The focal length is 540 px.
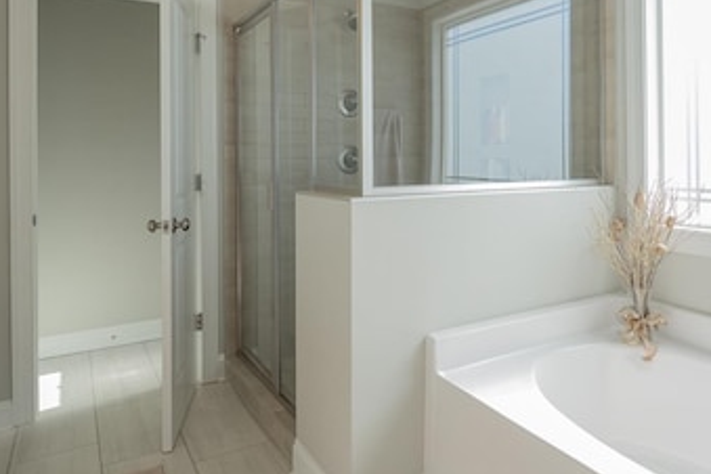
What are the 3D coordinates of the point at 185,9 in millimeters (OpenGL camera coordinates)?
(-784, 1098, -2583)

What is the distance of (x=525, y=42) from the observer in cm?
209

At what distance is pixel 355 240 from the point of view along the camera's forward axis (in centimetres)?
168

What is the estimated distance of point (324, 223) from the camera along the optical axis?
187 centimetres

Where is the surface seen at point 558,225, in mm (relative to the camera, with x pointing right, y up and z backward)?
(812, 50, -2031)

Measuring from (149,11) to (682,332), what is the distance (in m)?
3.68

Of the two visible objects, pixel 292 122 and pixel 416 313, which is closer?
pixel 416 313

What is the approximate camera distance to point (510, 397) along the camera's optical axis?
63.5 inches

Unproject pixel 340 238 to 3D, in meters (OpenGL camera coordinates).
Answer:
(-0.03, 0.01, -1.75)

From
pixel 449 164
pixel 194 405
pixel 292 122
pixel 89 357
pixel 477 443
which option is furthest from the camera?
pixel 89 357

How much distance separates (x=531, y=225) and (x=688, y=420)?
0.84 metres

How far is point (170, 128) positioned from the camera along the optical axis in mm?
2337

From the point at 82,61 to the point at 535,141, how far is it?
9.83 ft

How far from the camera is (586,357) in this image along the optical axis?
1.93 metres

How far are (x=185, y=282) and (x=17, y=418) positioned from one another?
0.88m

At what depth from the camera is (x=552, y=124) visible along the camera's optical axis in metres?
2.12

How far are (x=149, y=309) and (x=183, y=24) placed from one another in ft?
6.76

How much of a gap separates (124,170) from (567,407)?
10.2 ft

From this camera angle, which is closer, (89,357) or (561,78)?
(561,78)

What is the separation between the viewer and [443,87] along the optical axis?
6.68 feet

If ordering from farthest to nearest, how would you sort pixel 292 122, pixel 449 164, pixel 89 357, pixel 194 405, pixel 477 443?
pixel 89 357, pixel 194 405, pixel 292 122, pixel 449 164, pixel 477 443

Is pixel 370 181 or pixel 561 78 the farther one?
pixel 561 78

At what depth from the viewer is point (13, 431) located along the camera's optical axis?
280cm
